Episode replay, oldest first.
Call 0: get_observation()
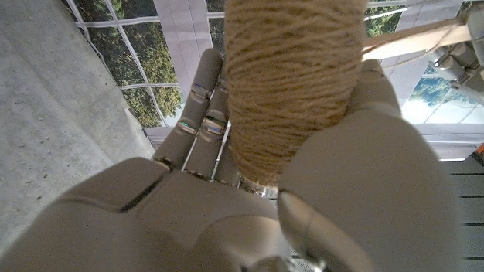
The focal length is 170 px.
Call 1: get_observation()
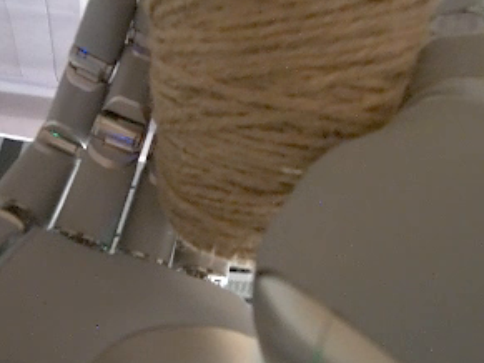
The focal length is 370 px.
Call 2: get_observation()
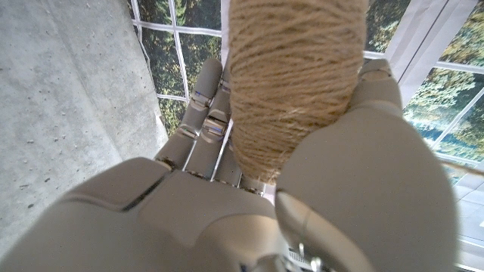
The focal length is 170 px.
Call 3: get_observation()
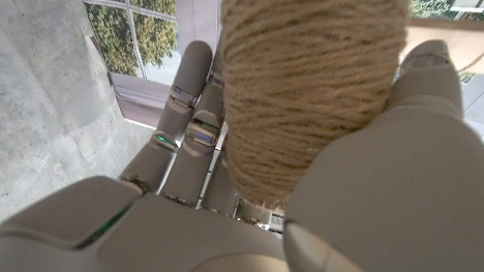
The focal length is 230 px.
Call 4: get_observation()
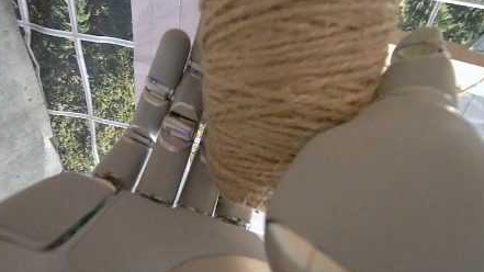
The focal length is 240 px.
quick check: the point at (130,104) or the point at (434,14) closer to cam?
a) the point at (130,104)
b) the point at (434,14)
b

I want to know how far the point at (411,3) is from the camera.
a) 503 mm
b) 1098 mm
a

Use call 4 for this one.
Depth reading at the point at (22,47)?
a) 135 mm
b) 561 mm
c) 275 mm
b

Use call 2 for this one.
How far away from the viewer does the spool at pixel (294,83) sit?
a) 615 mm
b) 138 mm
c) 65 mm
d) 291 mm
c

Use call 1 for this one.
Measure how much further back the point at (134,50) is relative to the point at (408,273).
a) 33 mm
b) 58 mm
b

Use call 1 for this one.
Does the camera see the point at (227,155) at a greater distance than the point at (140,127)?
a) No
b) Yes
a

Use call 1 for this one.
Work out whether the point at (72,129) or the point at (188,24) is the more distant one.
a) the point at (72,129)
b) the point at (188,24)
a

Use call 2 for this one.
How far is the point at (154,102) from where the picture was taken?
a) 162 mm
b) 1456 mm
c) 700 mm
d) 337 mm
c

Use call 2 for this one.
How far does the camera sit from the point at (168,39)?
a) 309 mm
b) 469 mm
b

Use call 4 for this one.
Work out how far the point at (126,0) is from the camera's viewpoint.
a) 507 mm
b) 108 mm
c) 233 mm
a

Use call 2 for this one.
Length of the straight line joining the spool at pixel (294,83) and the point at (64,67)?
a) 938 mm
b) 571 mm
b

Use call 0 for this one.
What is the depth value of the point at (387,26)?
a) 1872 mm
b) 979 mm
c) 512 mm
c

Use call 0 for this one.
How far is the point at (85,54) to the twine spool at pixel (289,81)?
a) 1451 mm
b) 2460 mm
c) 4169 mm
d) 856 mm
d

